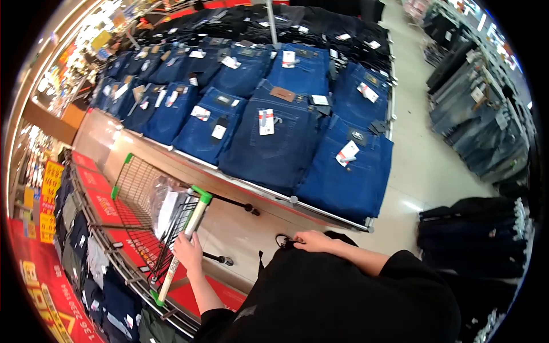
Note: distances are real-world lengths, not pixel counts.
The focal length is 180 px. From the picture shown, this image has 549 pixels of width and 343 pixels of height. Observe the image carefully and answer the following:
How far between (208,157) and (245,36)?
827 millimetres

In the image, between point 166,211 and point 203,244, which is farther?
point 203,244

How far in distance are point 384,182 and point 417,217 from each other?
3.705 ft

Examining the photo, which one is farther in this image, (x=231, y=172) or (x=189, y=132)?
(x=189, y=132)

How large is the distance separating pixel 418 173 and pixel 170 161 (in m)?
2.46

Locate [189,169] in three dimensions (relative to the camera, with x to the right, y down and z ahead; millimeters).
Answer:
(-810, -82, 1575)

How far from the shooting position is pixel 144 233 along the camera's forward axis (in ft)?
2.59

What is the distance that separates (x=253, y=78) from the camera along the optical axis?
0.71 m

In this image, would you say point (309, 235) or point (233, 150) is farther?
point (233, 150)

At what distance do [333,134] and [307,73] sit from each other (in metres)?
0.31

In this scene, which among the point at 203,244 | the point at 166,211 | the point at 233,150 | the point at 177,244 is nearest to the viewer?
the point at 177,244

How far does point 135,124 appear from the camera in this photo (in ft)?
2.55

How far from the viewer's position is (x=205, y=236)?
1.31m

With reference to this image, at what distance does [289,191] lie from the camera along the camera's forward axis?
1.901ft

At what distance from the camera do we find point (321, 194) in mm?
567

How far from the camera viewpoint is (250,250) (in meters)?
1.26

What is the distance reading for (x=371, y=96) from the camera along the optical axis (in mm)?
620

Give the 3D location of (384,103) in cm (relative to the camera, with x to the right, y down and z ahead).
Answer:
(51.3, -34.4, 64.0)

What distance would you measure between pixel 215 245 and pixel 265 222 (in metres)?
0.45

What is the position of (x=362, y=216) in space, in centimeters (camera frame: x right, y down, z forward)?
(30.7, 13.2, 53.9)

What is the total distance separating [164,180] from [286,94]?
89.3cm

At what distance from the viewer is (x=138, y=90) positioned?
0.84 meters

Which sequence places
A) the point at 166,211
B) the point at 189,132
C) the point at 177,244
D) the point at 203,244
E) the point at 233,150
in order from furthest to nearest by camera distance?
the point at 203,244, the point at 166,211, the point at 189,132, the point at 233,150, the point at 177,244
